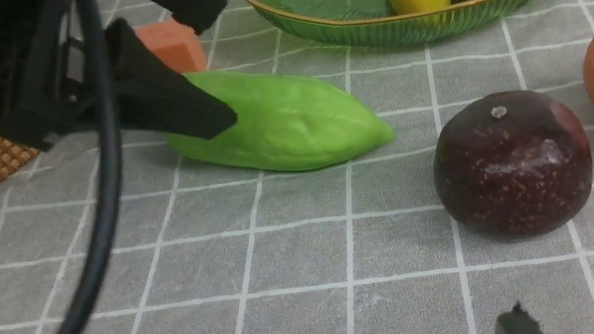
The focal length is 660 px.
To grasp the dark round fruit, what opening width is needed? Use a full sentence.
The true width of the dark round fruit is 62 mm.
Estimate the distance that separates the orange cube located at [172, 46] and the dark round fruit located at [512, 162]. Use a full sentence.
The orange cube and the dark round fruit sit about 237 mm from each other.
Which is farther away in this picture, the dark round fruit or the orange cube? Use a full sentence.
From the camera's viewpoint, the farther of the dark round fruit and the orange cube is the orange cube.
